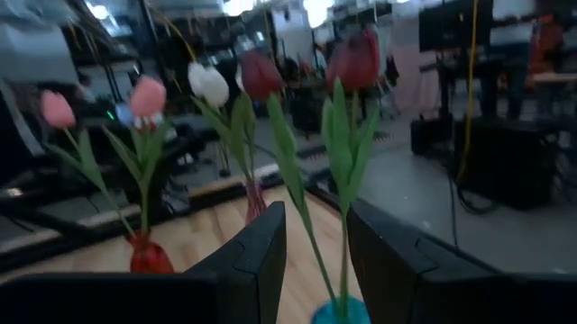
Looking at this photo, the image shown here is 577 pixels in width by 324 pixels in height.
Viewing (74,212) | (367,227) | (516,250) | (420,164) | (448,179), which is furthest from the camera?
(420,164)

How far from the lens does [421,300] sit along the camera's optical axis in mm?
60

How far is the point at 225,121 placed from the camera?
40.6 centimetres

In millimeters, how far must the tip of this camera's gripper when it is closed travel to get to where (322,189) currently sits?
611

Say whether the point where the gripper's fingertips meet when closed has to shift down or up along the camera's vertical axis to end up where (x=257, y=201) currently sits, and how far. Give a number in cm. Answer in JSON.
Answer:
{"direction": "down", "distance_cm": 4.3}

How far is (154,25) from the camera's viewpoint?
974mm

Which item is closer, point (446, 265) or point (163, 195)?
point (446, 265)

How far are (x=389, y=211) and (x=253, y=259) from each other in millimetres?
2279

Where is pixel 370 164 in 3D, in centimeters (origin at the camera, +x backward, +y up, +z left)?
(-316.9, -0.8, -86.5)

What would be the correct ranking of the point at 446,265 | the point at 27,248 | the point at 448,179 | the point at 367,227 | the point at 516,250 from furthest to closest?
the point at 448,179, the point at 516,250, the point at 27,248, the point at 367,227, the point at 446,265

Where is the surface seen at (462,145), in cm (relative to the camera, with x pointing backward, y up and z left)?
(-217.9, 13.6, -128.1)

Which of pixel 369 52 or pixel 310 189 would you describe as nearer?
pixel 369 52

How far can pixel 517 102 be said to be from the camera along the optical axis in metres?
2.608

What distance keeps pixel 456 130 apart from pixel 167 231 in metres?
2.234

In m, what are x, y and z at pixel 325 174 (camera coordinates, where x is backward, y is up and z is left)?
(-0.747, -0.027, -0.089)

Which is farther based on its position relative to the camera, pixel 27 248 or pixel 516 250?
pixel 516 250

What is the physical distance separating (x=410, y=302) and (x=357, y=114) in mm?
200

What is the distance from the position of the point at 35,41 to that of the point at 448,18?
5116mm

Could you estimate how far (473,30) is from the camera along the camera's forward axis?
2258 millimetres

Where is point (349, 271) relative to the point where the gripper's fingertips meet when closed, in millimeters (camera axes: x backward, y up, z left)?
(-334, -145, -78)

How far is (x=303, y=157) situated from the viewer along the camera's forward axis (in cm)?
376.4

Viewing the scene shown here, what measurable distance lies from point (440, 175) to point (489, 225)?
847mm

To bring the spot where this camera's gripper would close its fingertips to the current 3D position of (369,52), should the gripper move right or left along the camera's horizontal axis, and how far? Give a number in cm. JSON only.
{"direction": "right", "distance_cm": 5.1}

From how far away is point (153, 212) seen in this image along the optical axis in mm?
702

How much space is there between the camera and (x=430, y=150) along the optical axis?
3064 mm

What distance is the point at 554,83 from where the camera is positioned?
1.992 meters

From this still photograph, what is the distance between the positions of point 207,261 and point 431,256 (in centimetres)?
4.9
